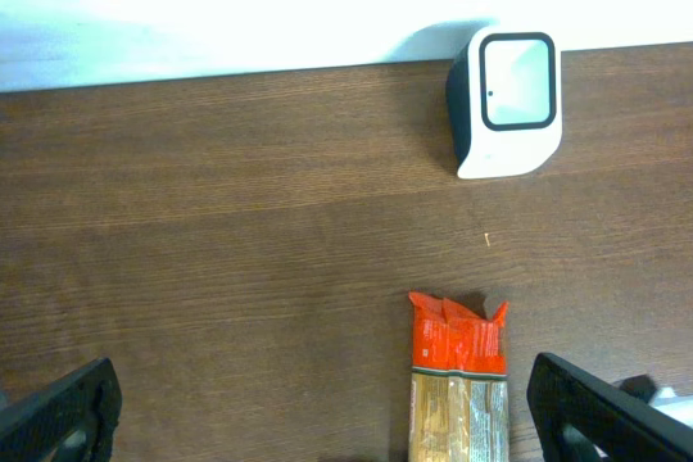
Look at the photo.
The long orange-tipped packet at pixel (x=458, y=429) - right of the hand or not? (yes/no) Yes.
Tell me whether the jaws would still fall short of the long orange-tipped packet once pushed 200 mm along their axis. (yes/no) No.
Vertical misalignment, gripper frame, to the long orange-tipped packet: how much and which way, in millimetres? Count up as positive. -227
